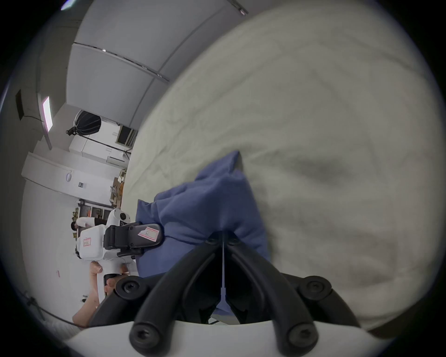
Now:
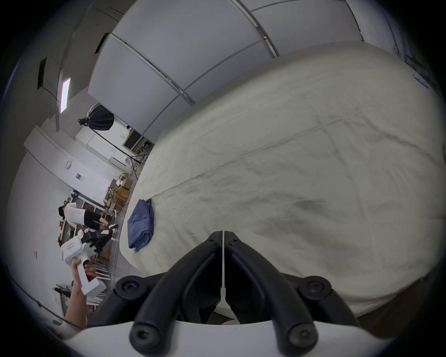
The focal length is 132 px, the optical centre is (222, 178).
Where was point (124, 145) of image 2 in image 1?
[117, 142]
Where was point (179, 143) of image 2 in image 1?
[151, 124]
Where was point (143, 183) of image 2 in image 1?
[128, 173]
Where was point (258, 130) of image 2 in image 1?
[209, 84]
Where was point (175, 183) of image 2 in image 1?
[145, 165]
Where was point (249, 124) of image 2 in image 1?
[203, 81]
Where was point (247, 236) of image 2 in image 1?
hidden
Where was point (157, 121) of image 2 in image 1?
[139, 109]
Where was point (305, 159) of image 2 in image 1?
[260, 95]
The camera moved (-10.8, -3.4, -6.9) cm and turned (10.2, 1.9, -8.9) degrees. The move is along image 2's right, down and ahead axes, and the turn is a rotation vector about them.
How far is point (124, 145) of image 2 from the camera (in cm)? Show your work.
In image 1: (117, 142)
Lens distortion: too large to triangulate
Estimated depth ≈ 332.1 cm
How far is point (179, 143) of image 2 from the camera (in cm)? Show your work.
In image 1: (151, 124)
Lens distortion: too large to triangulate
Estimated depth ≈ 68.3 cm
